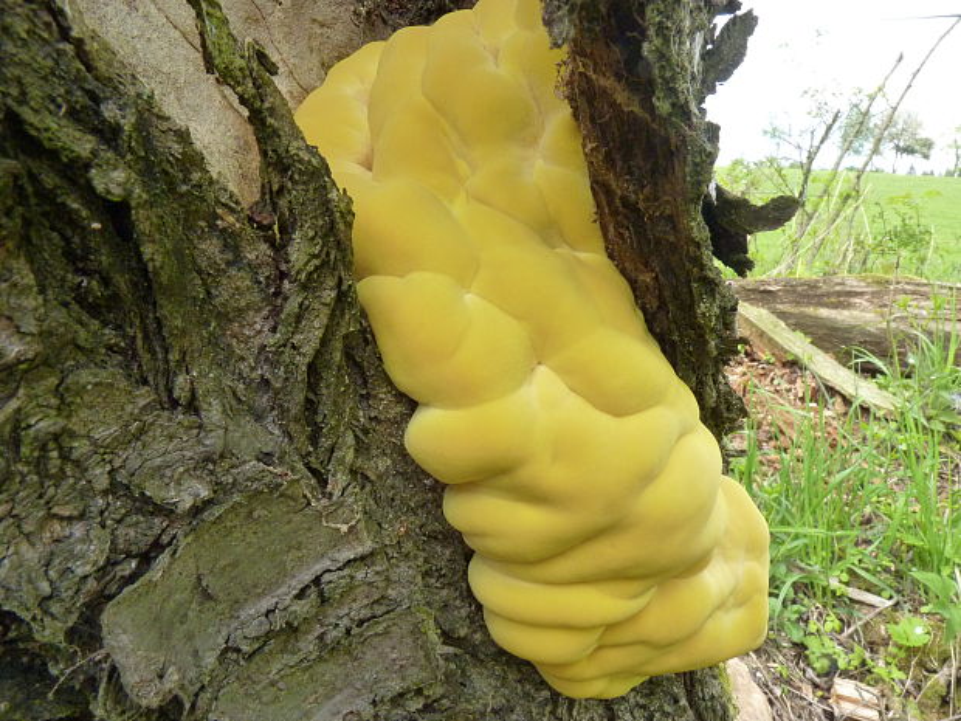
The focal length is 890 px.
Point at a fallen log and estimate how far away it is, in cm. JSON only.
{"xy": [859, 312], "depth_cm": 295.0}
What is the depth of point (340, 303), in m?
1.152
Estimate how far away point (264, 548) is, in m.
1.134
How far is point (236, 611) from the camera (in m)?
1.128
